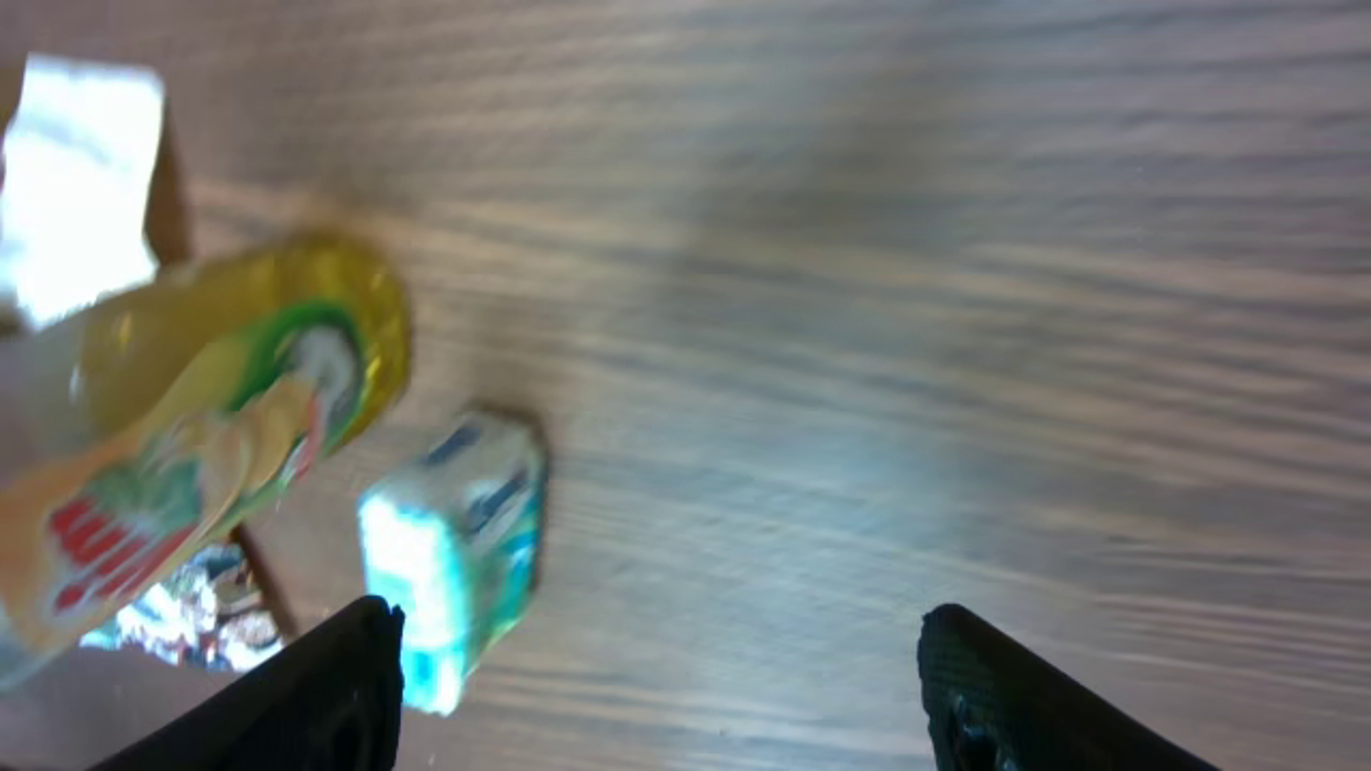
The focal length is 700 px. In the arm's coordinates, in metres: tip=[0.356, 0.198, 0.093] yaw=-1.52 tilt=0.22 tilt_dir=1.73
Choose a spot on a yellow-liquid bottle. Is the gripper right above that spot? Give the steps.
Yellow-liquid bottle: pixel (187, 392)
Going straight down, the gripper lands at: (763, 354)
Offset right in the picture ≈ -0.111 m
Offset up in the picture ≈ 0.009 m (measured in the arm's xy plane; from this camera angle, the point appears below the landing spot)
Picture right, in the arm's axes = (cos(yaw), sin(yaw)) = (cos(-1.52), sin(-1.52)) = (0.051, -0.999)
Picture up, in the arm's axes = (-sin(yaw), cos(yaw)) = (0.999, 0.051)
Move = offset right * picture right + offset up * picture up = -0.111 * (0.051, -0.999) + 0.009 * (0.999, 0.051) = (0.003, 0.111) m
Target = tip + move = (0.356, 0.198) + (0.003, 0.111) = (0.359, 0.309) m
Distance to move = sqrt(0.003^2 + 0.111^2) = 0.111 m
Lined up (within 0.02 m)? 0.111 >= 0.02, so no
